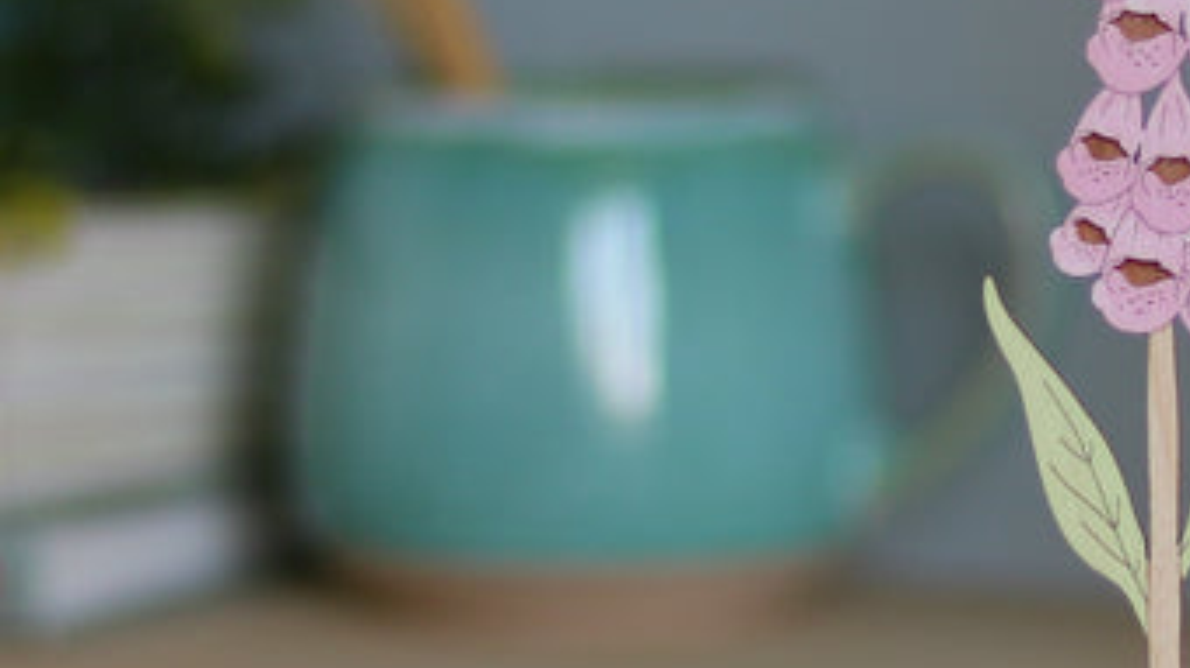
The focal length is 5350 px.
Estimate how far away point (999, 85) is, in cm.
105.0
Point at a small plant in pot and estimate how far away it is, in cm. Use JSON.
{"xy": [1174, 250], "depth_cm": 67.8}
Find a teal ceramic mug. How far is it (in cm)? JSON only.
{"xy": [607, 351], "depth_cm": 99.1}
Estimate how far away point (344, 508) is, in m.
1.020
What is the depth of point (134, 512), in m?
1.043
